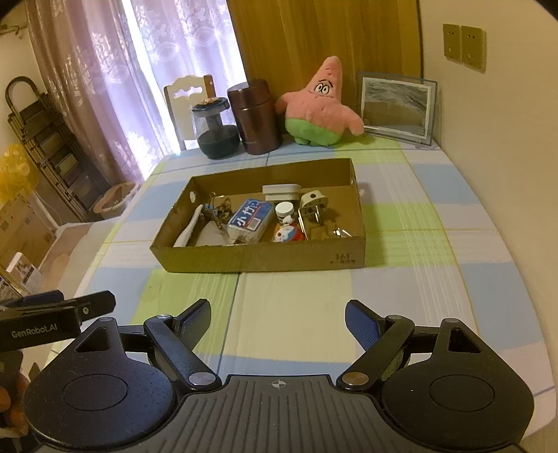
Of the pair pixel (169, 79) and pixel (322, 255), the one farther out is pixel (169, 79).
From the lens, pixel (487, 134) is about 0.35 m away.
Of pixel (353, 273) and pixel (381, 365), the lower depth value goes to pixel (381, 365).
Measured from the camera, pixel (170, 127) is 1.56 m away.
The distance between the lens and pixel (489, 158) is 0.36 m.
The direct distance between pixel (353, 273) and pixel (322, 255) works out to 0.06 m.
